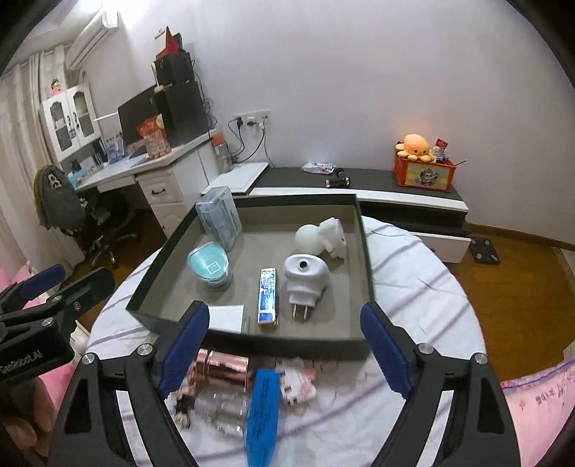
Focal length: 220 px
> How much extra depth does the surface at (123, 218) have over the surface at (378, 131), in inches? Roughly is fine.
21 inches
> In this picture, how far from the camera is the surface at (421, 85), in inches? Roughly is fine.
31 inches
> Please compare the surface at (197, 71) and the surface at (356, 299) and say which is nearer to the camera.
the surface at (356, 299)
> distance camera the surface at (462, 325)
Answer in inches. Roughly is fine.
7 inches
